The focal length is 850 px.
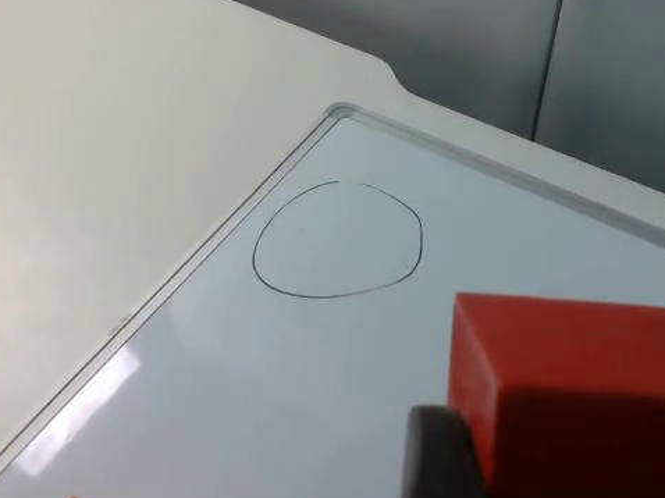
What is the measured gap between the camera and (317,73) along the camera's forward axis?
0.82 m

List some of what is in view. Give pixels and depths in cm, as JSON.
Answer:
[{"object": "red cube", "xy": [612, 370], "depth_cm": 10.0}, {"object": "circle", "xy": [341, 239], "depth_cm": 67.1}]

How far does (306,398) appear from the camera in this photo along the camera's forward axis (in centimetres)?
58.0

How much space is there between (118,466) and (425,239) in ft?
0.93

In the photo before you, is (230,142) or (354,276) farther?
(230,142)

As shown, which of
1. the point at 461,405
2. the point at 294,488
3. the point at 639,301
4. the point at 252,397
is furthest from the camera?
the point at 639,301

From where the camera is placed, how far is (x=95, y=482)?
545mm

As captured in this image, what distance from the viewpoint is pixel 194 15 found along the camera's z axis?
88.7 centimetres

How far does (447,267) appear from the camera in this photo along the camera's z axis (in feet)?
2.14

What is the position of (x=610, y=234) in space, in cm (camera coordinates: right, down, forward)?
(21.8, -1.2, 67.4)

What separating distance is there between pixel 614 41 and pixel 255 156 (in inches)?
12.53

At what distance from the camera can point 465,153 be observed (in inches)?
28.85

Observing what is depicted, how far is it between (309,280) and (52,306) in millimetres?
196

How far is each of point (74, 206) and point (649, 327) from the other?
64.7 centimetres

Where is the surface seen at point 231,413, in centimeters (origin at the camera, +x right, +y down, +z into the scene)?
(-6.8, 11.2, 57.3)

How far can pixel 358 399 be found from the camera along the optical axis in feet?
1.90

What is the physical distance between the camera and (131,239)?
0.68 m

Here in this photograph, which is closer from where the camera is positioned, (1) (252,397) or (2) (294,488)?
(2) (294,488)
